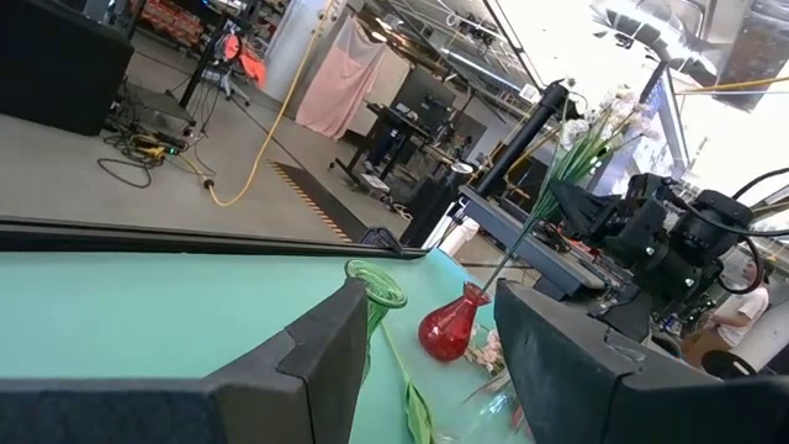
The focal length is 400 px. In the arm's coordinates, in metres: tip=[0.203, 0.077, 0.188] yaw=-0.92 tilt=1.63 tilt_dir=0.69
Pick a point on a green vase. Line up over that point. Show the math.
Green vase: at (387, 297)
Going straight down, the gripper lands: below the image
Offset right in the image ≈ 0.028 m
Offset up in the image ≈ 0.149 m
Image right, in the arm's axes = (cos(yaw), sin(yaw)) = (cos(-0.92), sin(-0.92)) = (0.606, -0.796)
Image up, in the arm's axes = (-sin(yaw), cos(yaw)) = (0.796, 0.606)
Move = offset right * image right + offset up * image up = 0.028 * (0.606, -0.796) + 0.149 * (0.796, 0.606) = (0.136, 0.068) m
Goal = tip + move = (0.203, 0.077) + (0.136, 0.068) = (0.339, 0.145) m
Distance to move = sqrt(0.136^2 + 0.068^2) = 0.152 m
Lined up before moving (within 0.02 m)? 0.152 >= 0.02, so no
